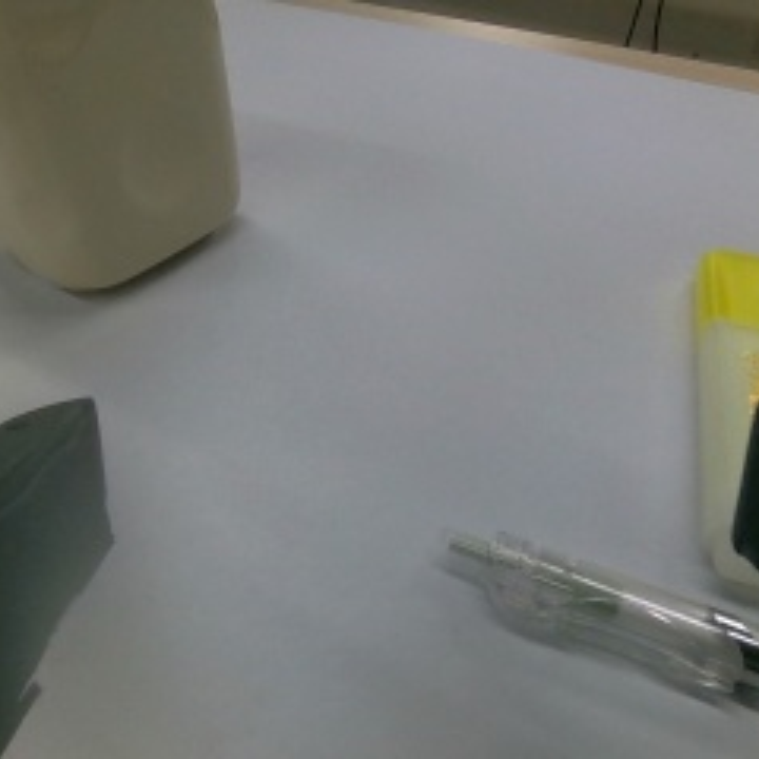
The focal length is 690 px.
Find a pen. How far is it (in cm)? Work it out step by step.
Pixel: (564, 599)
Edge pixels: (672, 682), (700, 605)
Apparent size = √((700 − 672)² + (682 − 605)²) = 82 px
Real size ≈ 1.6 cm
Distance from the camera = focal length × real size / apparent size = 690 × 1.6 / 82 = 13.5 cm
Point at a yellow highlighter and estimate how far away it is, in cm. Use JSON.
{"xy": [744, 352], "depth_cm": 18.1}
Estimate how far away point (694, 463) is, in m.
0.17
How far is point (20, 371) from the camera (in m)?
0.20
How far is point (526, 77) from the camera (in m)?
0.37
